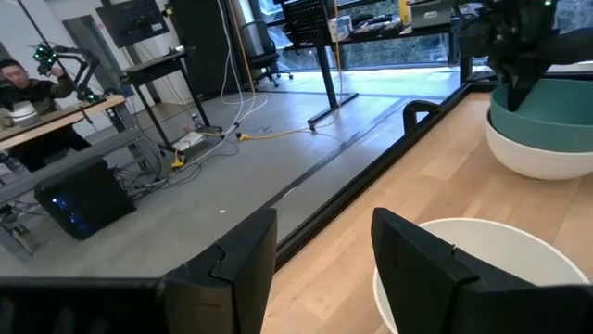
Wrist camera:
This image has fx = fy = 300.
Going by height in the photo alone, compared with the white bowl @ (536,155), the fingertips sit lower.
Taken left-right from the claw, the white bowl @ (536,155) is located 27.9 cm right.
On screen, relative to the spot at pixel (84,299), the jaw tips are higher.
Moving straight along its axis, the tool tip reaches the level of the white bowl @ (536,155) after 25.2 cm.
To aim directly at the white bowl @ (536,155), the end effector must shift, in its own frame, down.
